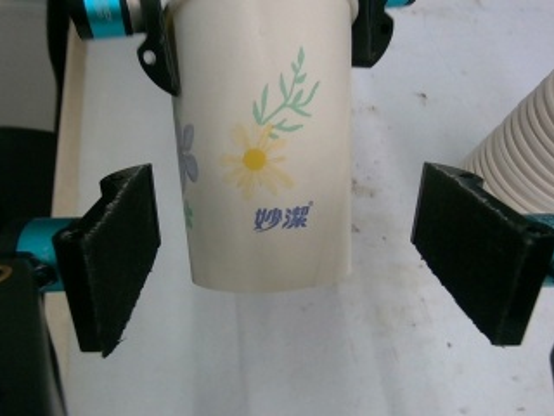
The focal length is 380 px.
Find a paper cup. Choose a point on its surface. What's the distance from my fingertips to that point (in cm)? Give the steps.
Where the fingertips would meet: at (285, 229), depth ~ 11.2 cm
Paper cup: at (262, 103), depth ~ 8.8 cm
Ahead = object depth - fingertip depth = 8.8 - 11.2 = -2.4 cm
Right of the fingertips ~ -0.7 cm
Down from the fingertips ~ -3.1 cm
Distance = sqrt(ahead**2 + right**2 + down**2) = sqrt((-2.4)**2 + (-0.7)**2 + (-3.1)**2) = 4.0 cm
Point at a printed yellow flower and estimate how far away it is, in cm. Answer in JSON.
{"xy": [255, 172], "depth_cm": 9.7}
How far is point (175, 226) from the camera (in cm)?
22.0
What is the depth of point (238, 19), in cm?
9.2
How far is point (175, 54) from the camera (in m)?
0.10
